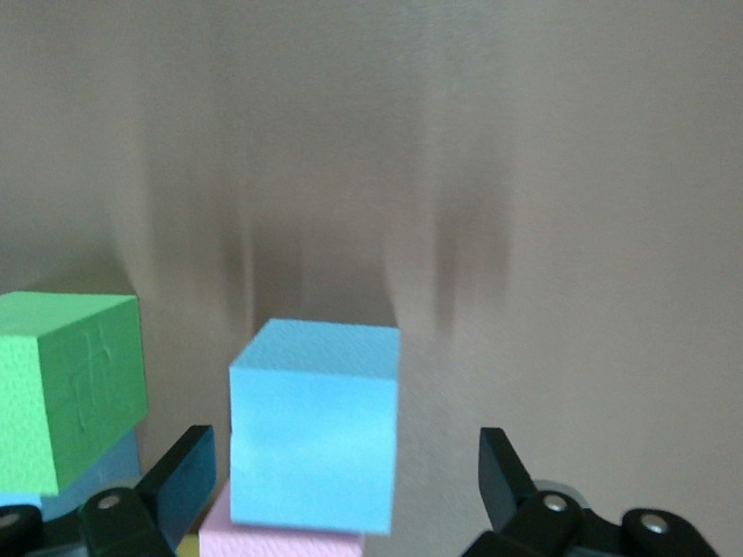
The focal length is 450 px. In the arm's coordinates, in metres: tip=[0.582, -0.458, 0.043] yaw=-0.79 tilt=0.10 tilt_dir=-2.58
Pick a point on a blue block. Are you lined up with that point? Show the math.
Blue block: pixel (316, 424)
Spot straight below the gripper: (346, 453)
Error right in the picture: about -0.009 m
Error up in the picture: about 0.019 m
Picture right, in the arm's axes = (cos(yaw), sin(yaw)) = (cos(-0.79), sin(-0.79)) = (0.704, -0.710)
Picture up, in the arm's axes = (-sin(yaw), cos(yaw)) = (0.710, 0.704)
Move = error right * picture right + error up * picture up = -0.009 * (0.704, -0.710) + 0.019 * (0.710, 0.704) = (0.007, 0.020) m
Goal = tip + move = (0.582, -0.458) + (0.007, 0.020) = (0.589, -0.438) m
Distance to move = sqrt(0.007^2 + 0.020^2) = 0.021 m
Lined up (within 0.02 m)? 0.021 >= 0.02, so no
